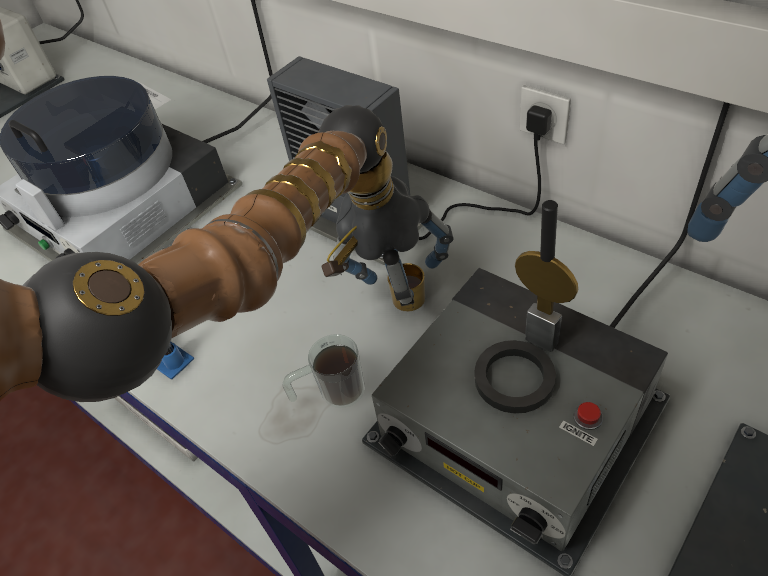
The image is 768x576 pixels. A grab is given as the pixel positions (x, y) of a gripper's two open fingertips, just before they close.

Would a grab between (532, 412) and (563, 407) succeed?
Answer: No

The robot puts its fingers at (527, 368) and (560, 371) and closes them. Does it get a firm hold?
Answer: Yes

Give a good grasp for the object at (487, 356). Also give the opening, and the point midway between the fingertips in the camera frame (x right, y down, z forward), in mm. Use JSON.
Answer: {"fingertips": [[466, 373], [496, 376]], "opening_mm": 38, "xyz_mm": [124, 111, 840]}

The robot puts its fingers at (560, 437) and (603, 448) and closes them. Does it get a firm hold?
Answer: No

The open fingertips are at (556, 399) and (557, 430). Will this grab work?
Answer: No

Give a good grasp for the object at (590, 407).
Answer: [[566, 412], [608, 423]]

